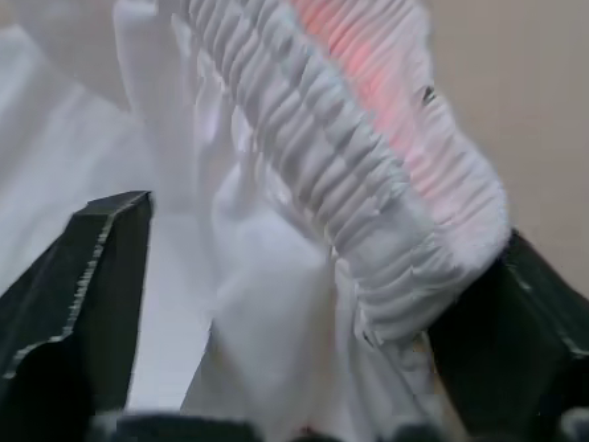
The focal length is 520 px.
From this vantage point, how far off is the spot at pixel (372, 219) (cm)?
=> 6.9 centimetres.
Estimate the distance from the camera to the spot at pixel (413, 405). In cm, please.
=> 8.1 centimetres.
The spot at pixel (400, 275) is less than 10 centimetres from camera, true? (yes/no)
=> Yes.
